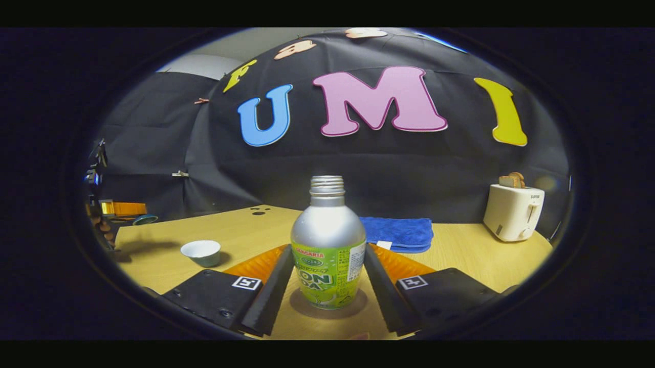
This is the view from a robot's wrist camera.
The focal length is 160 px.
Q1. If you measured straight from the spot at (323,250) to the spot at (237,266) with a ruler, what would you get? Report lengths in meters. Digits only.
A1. 0.071

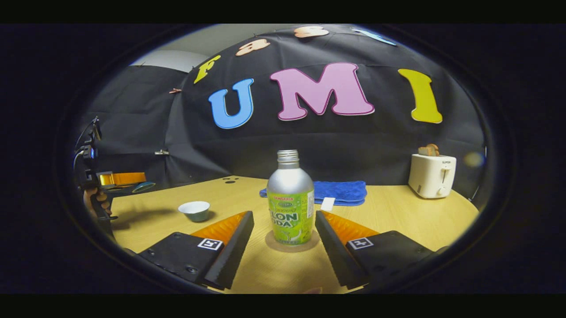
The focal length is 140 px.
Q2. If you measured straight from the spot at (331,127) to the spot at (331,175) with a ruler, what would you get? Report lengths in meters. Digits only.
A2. 0.231

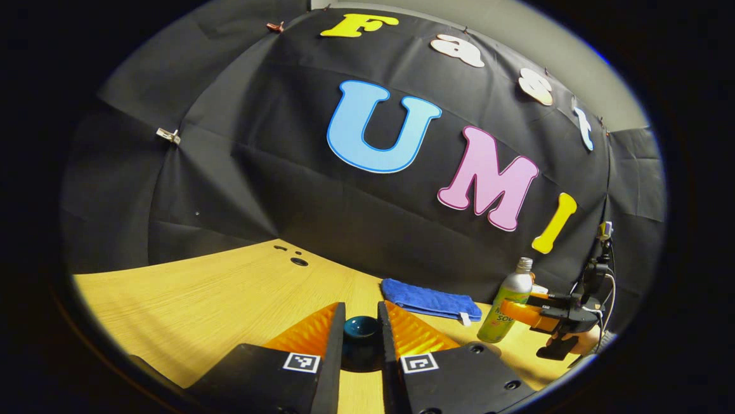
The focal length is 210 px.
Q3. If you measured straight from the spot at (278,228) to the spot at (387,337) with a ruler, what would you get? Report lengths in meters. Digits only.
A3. 0.717

